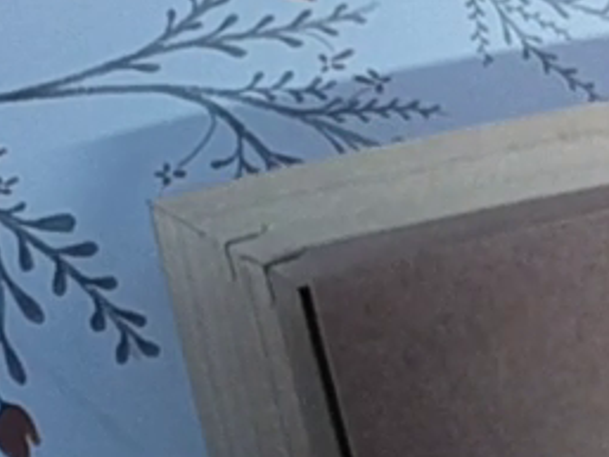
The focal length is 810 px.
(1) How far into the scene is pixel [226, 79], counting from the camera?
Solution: approximately 14.7 centimeters
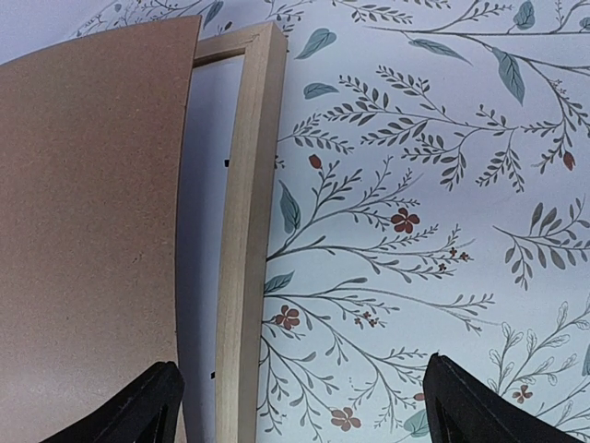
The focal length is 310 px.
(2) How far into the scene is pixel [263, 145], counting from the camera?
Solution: approximately 18.3 centimeters
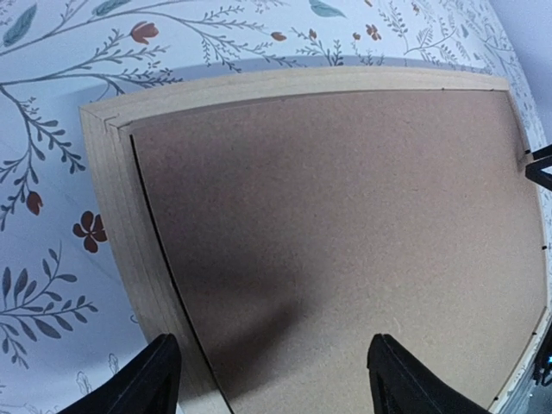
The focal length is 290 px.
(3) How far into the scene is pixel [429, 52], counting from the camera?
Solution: approximately 23.3 centimeters
